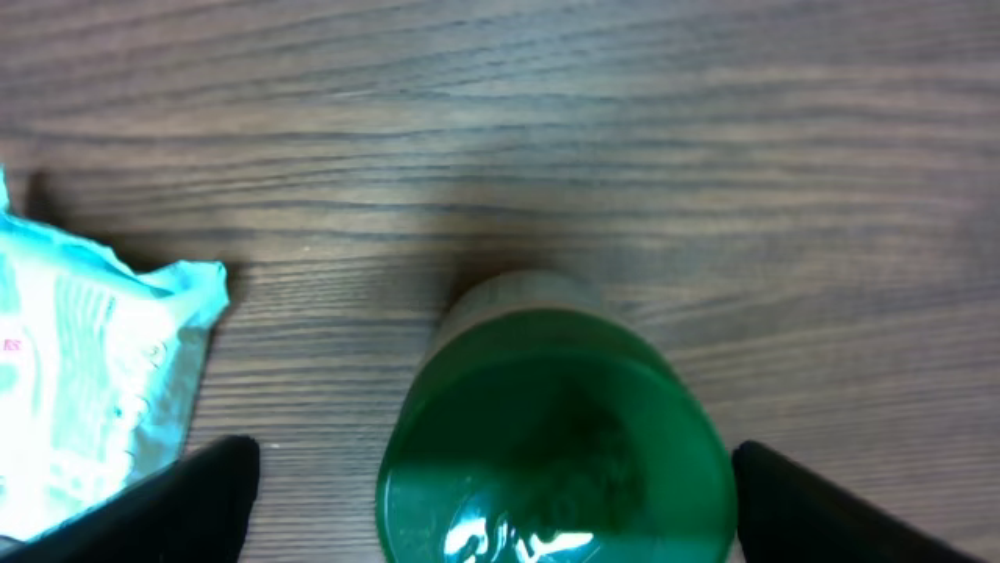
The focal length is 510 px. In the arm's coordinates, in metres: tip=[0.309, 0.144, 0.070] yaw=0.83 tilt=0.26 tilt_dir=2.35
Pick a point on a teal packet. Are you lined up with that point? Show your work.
Teal packet: pixel (105, 326)
Spot straight below the gripper: (494, 465)
Gap right in the picture ≈ -0.110 m
Gap up in the picture ≈ 0.013 m
Picture right, in the arm's axes = (cos(yaw), sin(yaw)) = (cos(0.83), sin(0.83)) = (0.675, 0.738)
Picture up, in the arm's axes = (-sin(yaw), cos(yaw)) = (-0.738, 0.675)
Move = gap right × picture right + gap up × picture up = -0.110 × (0.675, 0.738) + 0.013 × (-0.738, 0.675) = (-0.084, -0.072) m
Goal = tip + move = (0.309, 0.144) + (-0.084, -0.072) = (0.225, 0.072) m
Length of the move = √((-0.084)² + (-0.072)²) = 0.111 m
Lined up (within 0.02 m)? 0.111 ≥ 0.02, so no
